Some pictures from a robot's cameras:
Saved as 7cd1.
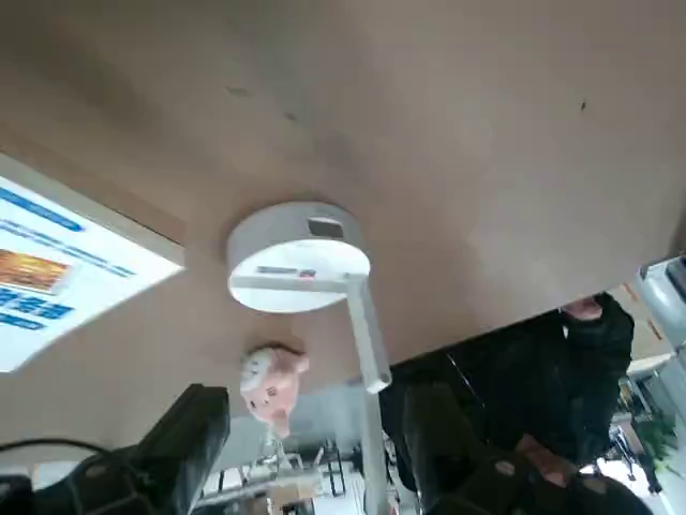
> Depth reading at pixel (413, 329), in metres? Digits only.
0.601
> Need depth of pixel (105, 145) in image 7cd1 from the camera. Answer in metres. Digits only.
0.239
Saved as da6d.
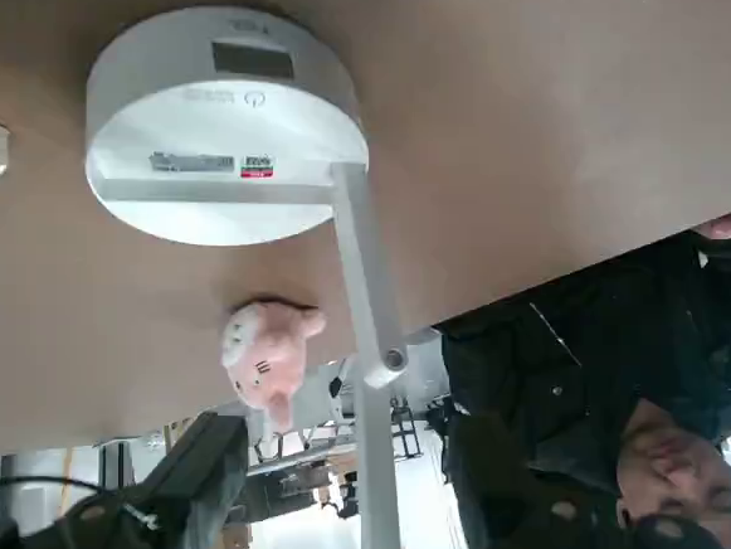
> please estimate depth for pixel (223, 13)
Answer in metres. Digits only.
0.174
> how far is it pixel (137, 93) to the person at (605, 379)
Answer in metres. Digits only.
0.700
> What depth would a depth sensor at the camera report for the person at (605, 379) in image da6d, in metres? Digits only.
0.682
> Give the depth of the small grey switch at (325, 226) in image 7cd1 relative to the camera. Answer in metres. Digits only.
0.309
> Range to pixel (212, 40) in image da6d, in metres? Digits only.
0.167
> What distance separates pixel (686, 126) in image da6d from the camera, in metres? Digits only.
0.310
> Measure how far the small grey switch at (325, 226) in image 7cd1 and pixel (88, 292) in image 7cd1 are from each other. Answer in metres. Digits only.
0.201
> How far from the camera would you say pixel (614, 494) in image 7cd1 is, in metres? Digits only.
0.083
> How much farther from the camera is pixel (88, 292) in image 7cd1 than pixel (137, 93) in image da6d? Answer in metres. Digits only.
0.169
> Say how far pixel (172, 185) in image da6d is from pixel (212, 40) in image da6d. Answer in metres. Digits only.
0.069
